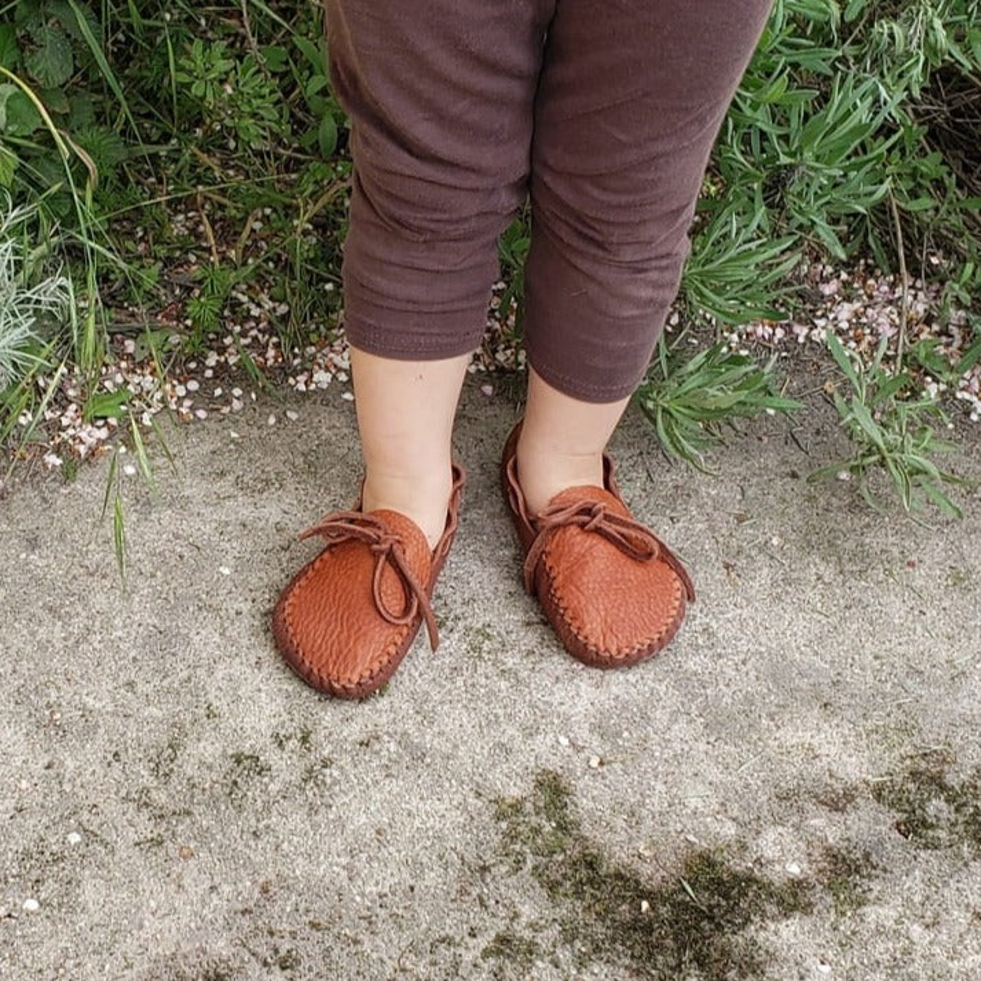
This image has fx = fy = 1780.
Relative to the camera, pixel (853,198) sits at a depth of 0.909 m.
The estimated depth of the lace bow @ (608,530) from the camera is 0.845 m.
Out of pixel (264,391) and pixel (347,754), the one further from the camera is pixel (264,391).
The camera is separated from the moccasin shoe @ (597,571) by 0.839 m.
